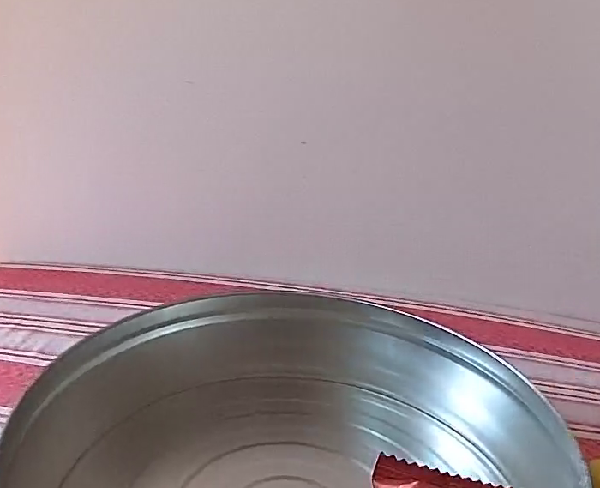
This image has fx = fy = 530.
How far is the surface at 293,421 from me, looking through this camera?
about 30.6 centimeters
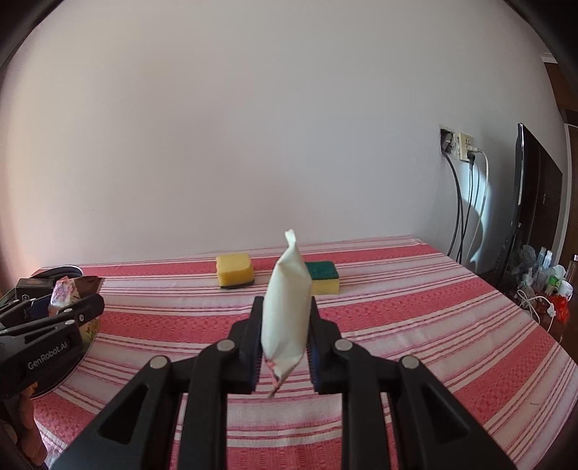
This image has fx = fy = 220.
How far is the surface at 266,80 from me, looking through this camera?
about 34.1 centimeters
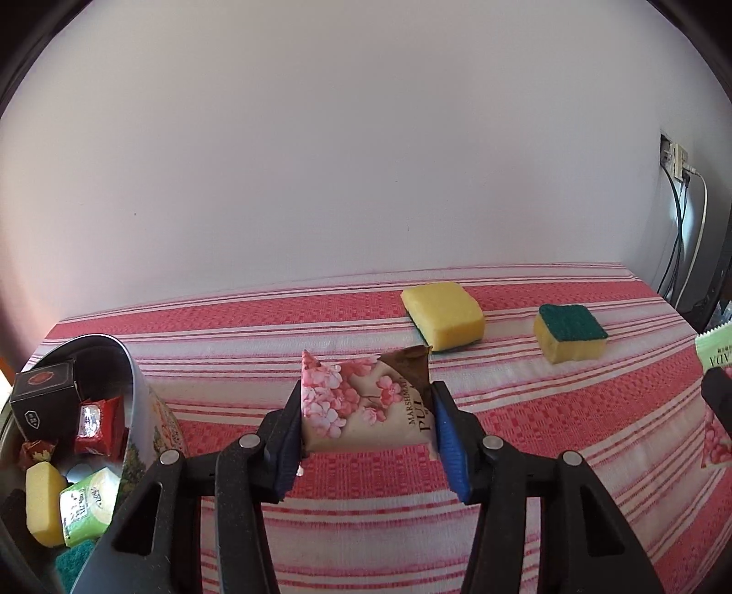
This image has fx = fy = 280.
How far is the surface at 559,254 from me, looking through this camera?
about 36.8 centimeters
